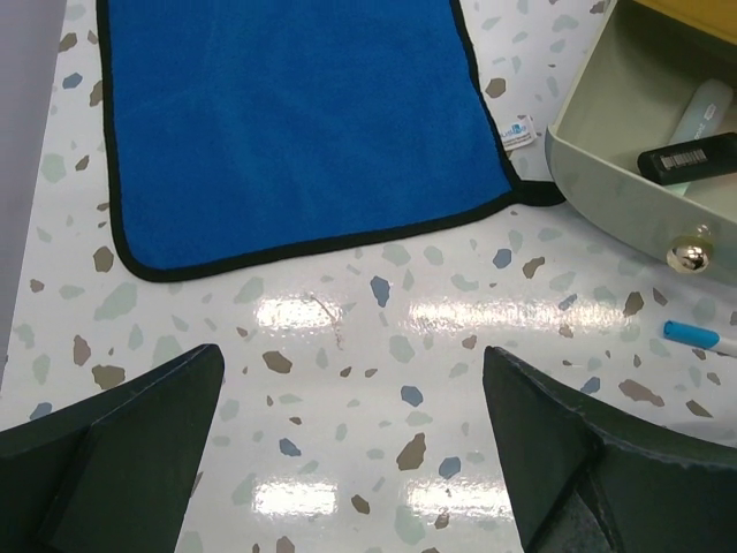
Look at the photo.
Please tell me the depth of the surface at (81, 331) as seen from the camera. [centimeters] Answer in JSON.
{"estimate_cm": 31}
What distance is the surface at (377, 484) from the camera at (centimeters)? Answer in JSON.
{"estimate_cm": 29}
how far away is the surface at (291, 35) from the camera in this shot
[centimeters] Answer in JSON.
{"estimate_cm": 35}
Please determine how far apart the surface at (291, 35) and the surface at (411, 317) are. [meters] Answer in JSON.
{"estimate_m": 0.24}
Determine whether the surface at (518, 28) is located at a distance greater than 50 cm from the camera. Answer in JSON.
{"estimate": false}
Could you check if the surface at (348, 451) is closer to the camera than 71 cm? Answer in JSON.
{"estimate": true}
